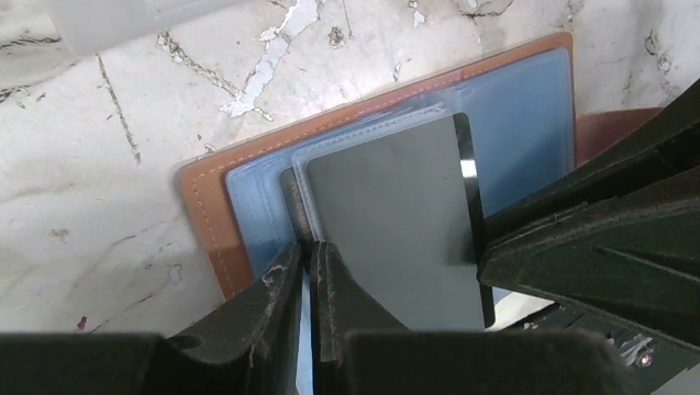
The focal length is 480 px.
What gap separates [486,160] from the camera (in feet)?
0.596

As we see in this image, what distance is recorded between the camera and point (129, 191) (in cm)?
12.5

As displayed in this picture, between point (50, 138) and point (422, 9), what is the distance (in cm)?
11.5

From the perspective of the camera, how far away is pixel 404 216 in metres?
0.160

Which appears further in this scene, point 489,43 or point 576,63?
point 576,63

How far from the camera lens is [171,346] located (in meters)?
0.038

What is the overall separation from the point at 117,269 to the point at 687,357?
399 mm

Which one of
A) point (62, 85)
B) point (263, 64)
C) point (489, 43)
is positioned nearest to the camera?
point (62, 85)

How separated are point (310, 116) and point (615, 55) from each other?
14.9 centimetres

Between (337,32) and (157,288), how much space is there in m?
0.093

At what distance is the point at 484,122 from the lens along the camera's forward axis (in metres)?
0.176

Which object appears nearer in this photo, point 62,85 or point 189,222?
point 62,85

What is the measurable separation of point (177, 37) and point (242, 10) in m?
0.019

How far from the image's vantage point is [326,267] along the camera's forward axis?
0.116m

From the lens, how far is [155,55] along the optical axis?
4.65 inches

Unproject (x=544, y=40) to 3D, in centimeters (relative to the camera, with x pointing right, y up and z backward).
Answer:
(7.4, 6.1, -18.4)

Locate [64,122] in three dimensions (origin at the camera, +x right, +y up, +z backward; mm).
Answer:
(-70, 18, -112)

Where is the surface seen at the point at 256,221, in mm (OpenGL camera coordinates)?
(-28, -7, -143)

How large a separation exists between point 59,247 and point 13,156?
2.6 centimetres

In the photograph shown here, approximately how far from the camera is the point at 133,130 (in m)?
0.121

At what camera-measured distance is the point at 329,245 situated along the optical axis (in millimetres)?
138

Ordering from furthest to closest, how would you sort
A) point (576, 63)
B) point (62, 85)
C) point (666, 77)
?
1. point (666, 77)
2. point (576, 63)
3. point (62, 85)

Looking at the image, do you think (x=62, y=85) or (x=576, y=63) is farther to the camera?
(x=576, y=63)
